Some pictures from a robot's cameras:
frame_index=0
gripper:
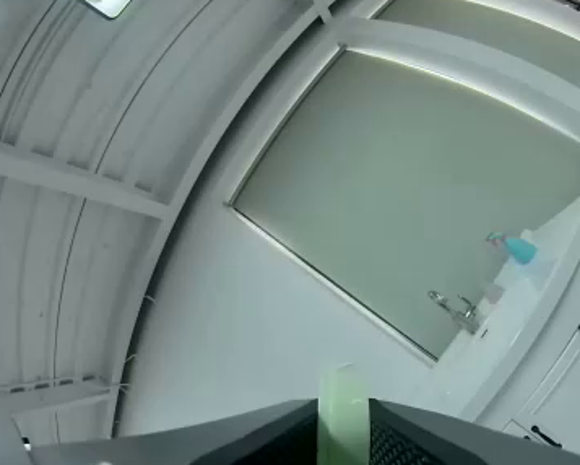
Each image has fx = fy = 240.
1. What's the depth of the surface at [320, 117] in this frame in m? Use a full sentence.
The camera is separated from the surface at [320, 117] by 1.70 metres.
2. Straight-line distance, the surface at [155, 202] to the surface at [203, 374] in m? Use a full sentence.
The real-world distance between the surface at [155, 202] and the surface at [203, 374] is approximately 1.19 metres.
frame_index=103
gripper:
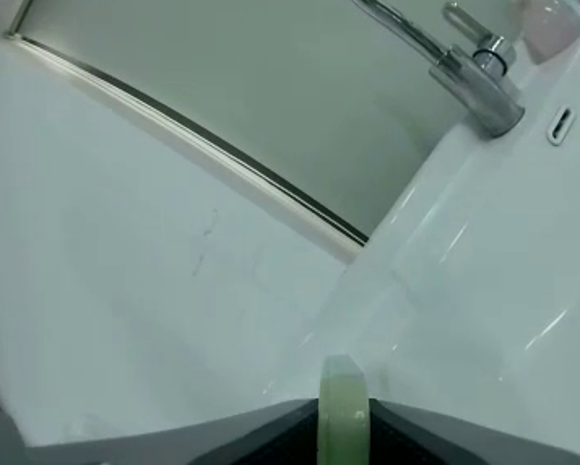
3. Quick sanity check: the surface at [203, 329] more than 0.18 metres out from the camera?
yes
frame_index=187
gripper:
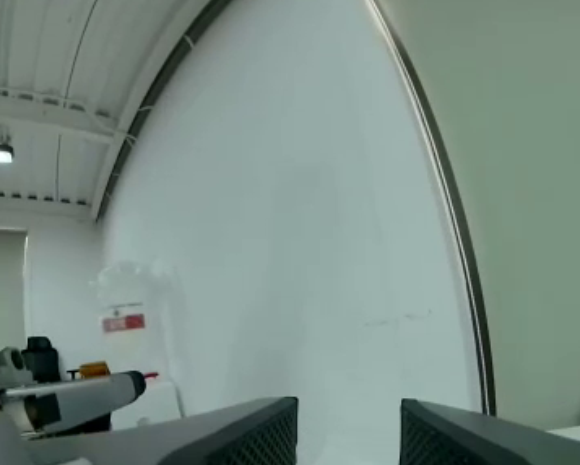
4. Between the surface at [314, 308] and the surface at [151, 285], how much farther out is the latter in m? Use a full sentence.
The range offset of the surface at [151, 285] beyond the surface at [314, 308] is 0.57 metres.
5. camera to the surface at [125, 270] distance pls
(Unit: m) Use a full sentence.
Relative to the camera, the surface at [125, 270] sits at a depth of 0.98 metres.
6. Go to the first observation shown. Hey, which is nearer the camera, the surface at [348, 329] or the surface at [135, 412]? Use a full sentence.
Between the surface at [348, 329] and the surface at [135, 412], the lens is nearest to the surface at [348, 329].
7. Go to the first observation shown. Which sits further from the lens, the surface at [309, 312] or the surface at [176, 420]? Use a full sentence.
Of the two, the surface at [176, 420] and the surface at [309, 312], the farther is the surface at [176, 420].
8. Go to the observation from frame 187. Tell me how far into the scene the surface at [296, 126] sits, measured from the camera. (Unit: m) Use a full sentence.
Along the camera's viewing axis, the surface at [296, 126] is 0.58 metres out.
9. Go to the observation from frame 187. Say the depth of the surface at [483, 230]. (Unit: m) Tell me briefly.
The scene depth at the surface at [483, 230] is 0.38 metres.
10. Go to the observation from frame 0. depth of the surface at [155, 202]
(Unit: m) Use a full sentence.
From the lens, the surface at [155, 202] is about 1.66 metres away.
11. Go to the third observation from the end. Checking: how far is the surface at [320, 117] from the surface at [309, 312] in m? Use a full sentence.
The surface at [320, 117] and the surface at [309, 312] are 1.31 metres apart.
